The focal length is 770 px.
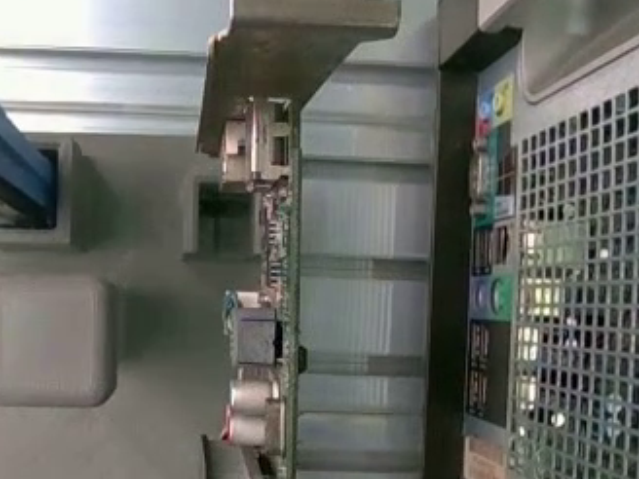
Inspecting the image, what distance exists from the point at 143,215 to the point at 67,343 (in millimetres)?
148

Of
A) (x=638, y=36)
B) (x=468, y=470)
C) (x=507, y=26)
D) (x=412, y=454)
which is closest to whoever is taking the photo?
(x=638, y=36)

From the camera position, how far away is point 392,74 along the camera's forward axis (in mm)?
330

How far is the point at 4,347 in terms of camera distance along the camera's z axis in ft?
0.514

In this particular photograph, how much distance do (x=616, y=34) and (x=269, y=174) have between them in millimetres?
137

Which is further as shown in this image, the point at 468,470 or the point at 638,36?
the point at 468,470

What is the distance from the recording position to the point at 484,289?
0.298 m

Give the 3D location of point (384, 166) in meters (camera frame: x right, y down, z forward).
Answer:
(0.026, -0.029, 0.326)

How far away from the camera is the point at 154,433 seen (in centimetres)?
29.6

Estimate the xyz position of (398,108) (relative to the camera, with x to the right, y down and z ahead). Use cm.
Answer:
(3.1, -5.3, 32.9)

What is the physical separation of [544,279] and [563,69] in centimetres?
6.7

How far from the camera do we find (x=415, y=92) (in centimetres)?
33.1

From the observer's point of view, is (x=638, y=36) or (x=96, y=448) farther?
(x=96, y=448)

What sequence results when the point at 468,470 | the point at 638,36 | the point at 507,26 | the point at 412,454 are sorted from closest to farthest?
1. the point at 638,36
2. the point at 507,26
3. the point at 468,470
4. the point at 412,454

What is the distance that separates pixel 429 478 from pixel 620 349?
0.120m

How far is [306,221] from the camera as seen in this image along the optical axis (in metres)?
0.319

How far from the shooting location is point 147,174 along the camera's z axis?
0.304 m

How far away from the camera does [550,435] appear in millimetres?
242

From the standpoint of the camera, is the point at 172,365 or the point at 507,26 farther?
the point at 172,365

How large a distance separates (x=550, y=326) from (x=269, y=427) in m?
0.130

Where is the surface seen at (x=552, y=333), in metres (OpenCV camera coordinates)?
(0.070, 0.029, 0.245)

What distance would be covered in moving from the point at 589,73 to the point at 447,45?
84 mm

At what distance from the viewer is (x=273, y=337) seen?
0.468 feet
